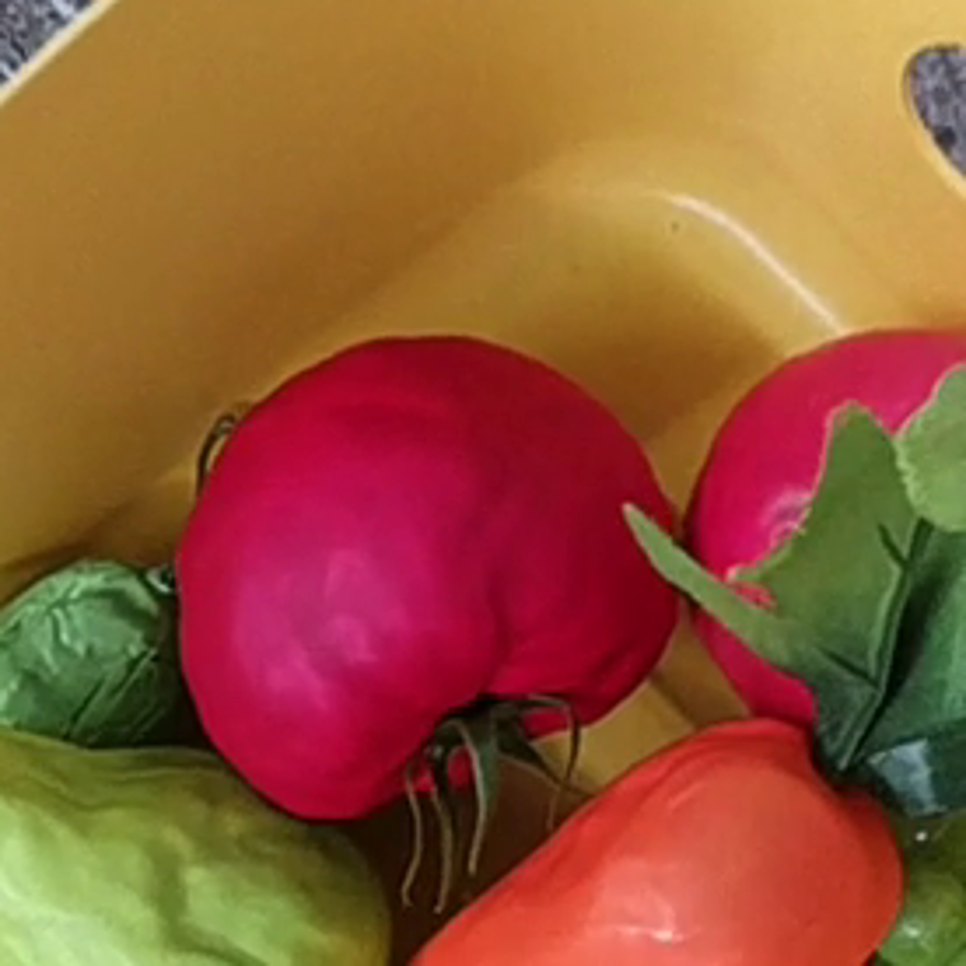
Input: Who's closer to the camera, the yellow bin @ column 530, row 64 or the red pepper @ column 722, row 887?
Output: The red pepper is in front.
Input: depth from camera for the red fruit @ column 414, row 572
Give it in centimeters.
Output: Estimated at 16.0 centimeters.
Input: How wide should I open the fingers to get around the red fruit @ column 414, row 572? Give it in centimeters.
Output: Something like 7.6 centimeters.
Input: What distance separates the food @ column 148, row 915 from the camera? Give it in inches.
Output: I'd say 6.6 inches.
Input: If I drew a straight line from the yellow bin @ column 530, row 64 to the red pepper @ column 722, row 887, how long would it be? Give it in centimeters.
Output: About 13.1 centimeters.
